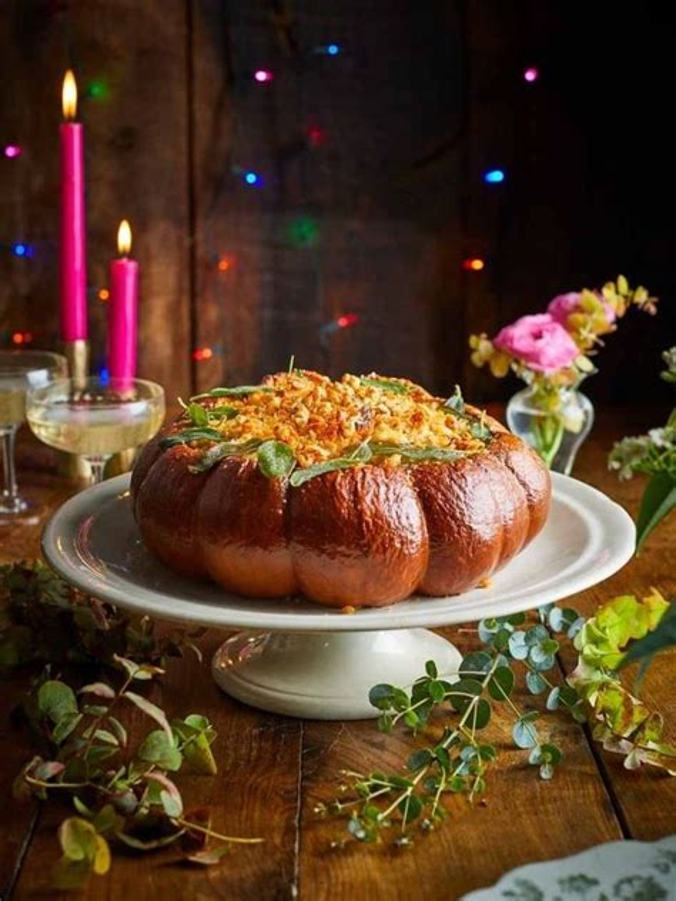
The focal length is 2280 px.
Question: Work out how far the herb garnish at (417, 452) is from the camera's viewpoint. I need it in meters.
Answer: 1.186 m

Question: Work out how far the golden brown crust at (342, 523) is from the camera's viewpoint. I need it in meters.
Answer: 1.156 m

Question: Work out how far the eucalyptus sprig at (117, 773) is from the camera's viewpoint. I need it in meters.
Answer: 1.102 m

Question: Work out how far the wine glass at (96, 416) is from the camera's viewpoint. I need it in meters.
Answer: 1.613 m

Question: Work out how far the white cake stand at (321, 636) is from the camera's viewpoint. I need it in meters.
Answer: 1.235 m

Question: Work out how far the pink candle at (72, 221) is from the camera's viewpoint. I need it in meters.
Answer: 1.725 m

